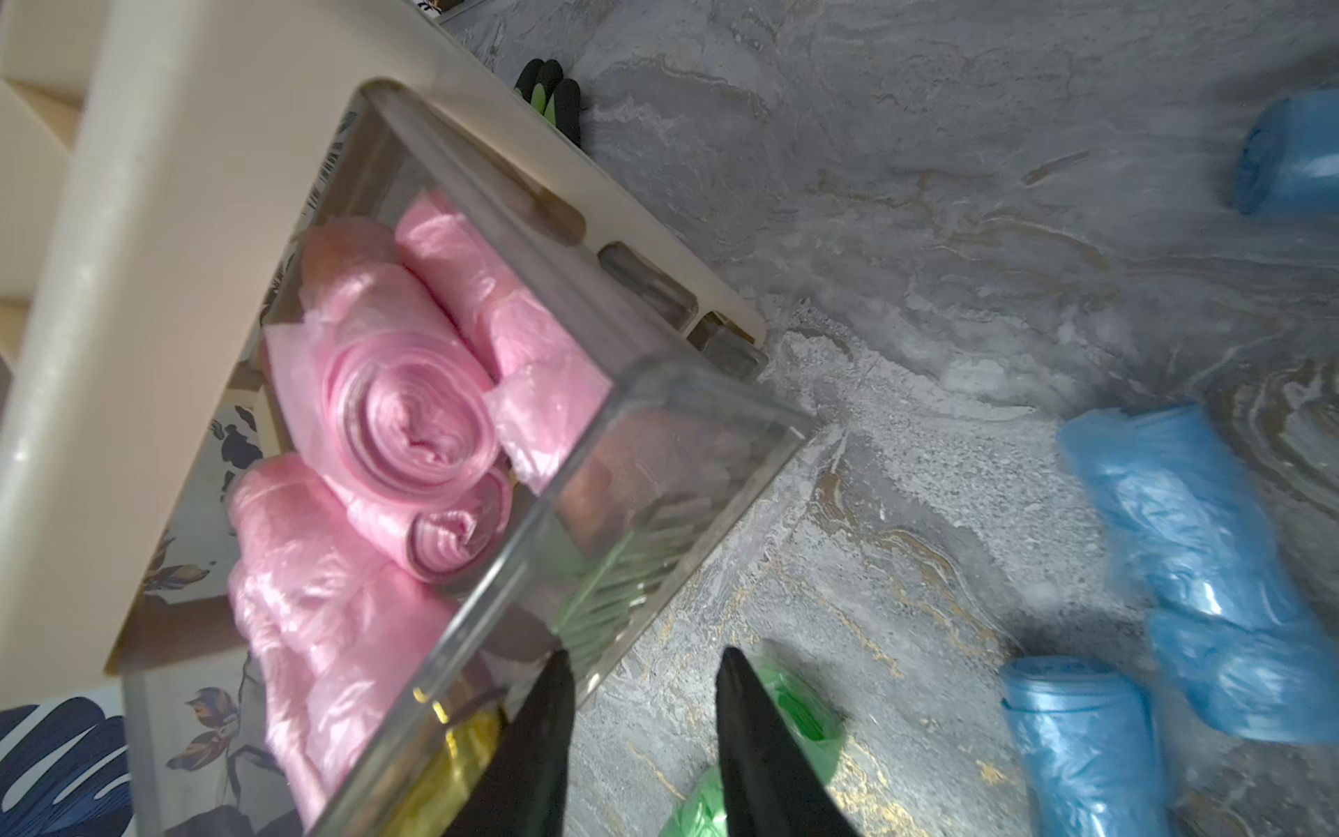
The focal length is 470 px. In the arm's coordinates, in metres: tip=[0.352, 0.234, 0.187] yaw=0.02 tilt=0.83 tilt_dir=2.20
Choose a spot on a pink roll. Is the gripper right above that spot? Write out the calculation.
Pink roll: at (341, 626)
Where the gripper would land: (830, 573)
Gap right in the image ≈ -0.087 m
Gap up in the image ≈ 0.002 m
Image right, in the arm's axes = (cos(yaw), sin(yaw)) = (cos(0.02), sin(0.02)) = (1.000, 0.020)
Image up, in the arm's axes = (-sin(yaw), cos(yaw)) = (-0.020, 1.000)
Move = gap right × image right + gap up × image up = -0.087 × (1.000, 0.020) + 0.002 × (-0.020, 1.000) = (-0.087, 0.000) m
New position = tip + move = (0.352, 0.234) + (-0.087, 0.000) = (0.265, 0.234) m
Length of the move = √((-0.087)² + 0.000²) = 0.087 m
Lined up (within 0.02 m)? 0.087 ≥ 0.02, so no
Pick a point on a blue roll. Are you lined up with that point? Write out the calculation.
Blue roll: at (1076, 710)
Where the gripper would land: (830, 573)
Gap right in the image ≈ 0.087 m
Gap up in the image ≈ -0.034 m
Image right, in the arm's axes = (cos(yaw), sin(yaw)) = (cos(0.02), sin(0.02)) = (1.000, 0.020)
Image up, in the arm's axes = (-sin(yaw), cos(yaw)) = (-0.020, 1.000)
Move = gap right × image right + gap up × image up = 0.087 × (1.000, 0.020) + (-0.034) × (-0.020, 1.000) = (0.088, -0.032) m
New position = tip + move = (0.352, 0.234) + (0.088, -0.032) = (0.440, 0.202) m
Length of the move = √(0.088² + (-0.032)²) = 0.094 m
Lined up (within 0.02 m)? 0.094 ≥ 0.02, so no
